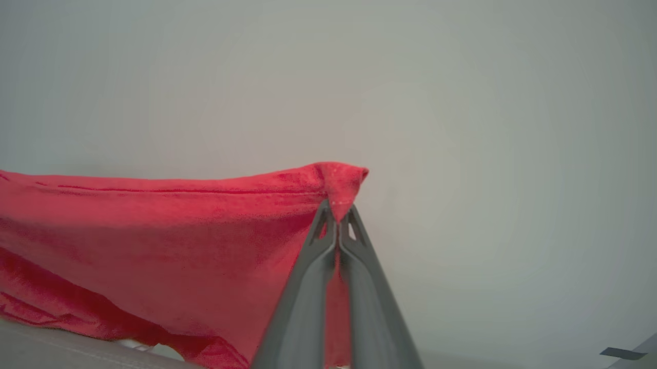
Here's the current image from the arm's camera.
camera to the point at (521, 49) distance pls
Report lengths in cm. Looks like 18.9 cm.
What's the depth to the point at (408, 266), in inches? Roughly 12.5 in from the viewpoint.
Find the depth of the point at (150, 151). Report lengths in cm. That's 31.0 cm.
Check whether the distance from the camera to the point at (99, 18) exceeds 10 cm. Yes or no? yes
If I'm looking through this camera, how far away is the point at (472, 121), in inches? It's about 8.6 in away.
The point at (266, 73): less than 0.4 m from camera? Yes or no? yes
